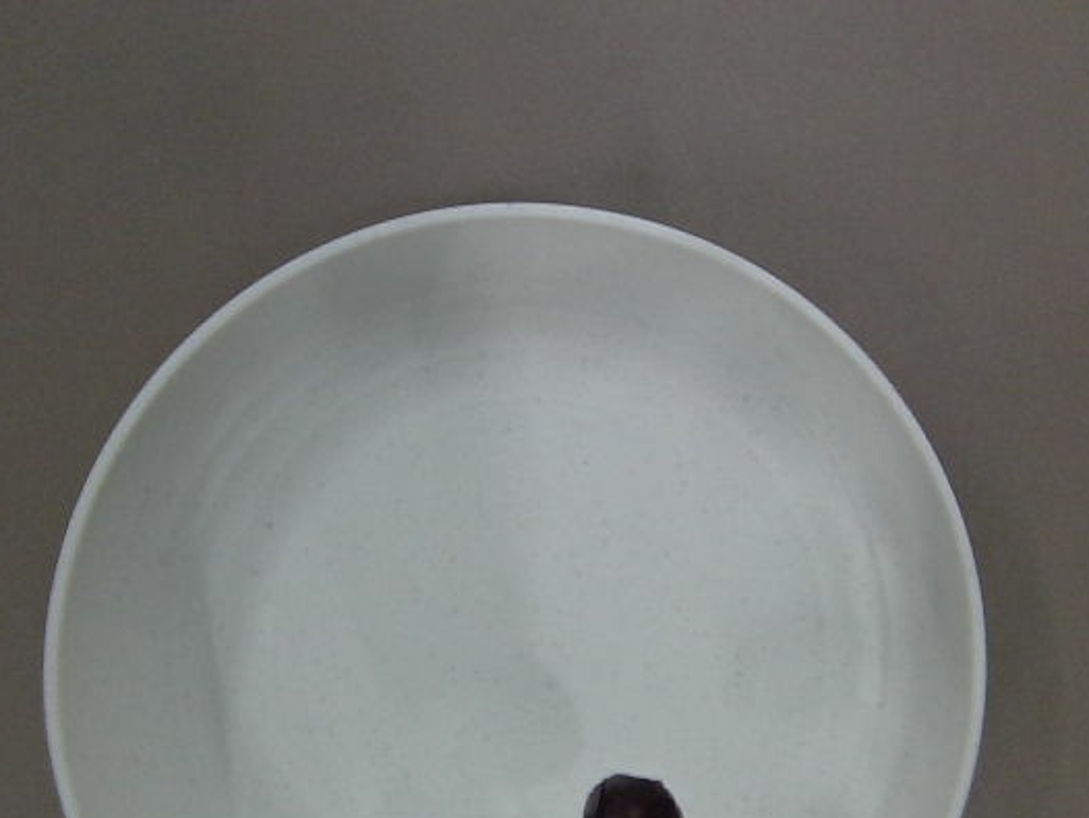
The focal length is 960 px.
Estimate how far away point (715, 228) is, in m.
0.224
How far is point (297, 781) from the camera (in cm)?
20.8
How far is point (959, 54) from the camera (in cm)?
22.9
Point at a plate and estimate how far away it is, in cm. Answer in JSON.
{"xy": [520, 502], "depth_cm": 21.5}
